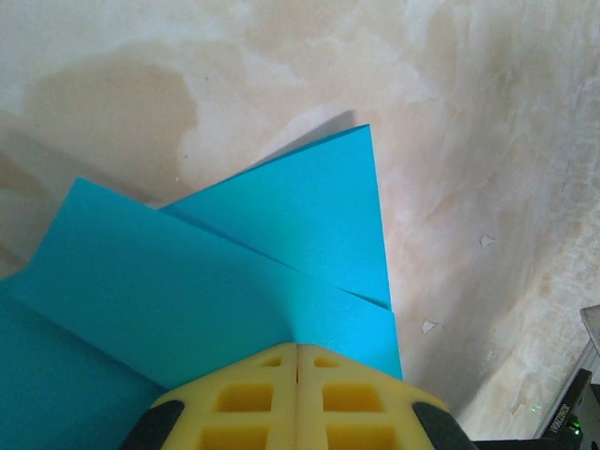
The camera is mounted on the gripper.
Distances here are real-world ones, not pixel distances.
As the crow flies, the spot at 274,372 to the spot at 247,157 is four centimetres.
The distance between the lens and the spot at 349,91 is nine centimetres.
Out of the spot at 403,294 and the spot at 156,65, closest to the camera is the spot at 156,65.
The photo places the spot at 274,372 at a depth of seven centimetres.
The camera sees the spot at 177,374 at a depth of seven centimetres.
The spot at 98,207 has a depth from the camera of six centimetres.
A straight line from the spot at 177,374 to the spot at 98,207 would be three centimetres long.
distance from the spot at 403,294 to the spot at 156,65 is roughly ten centimetres
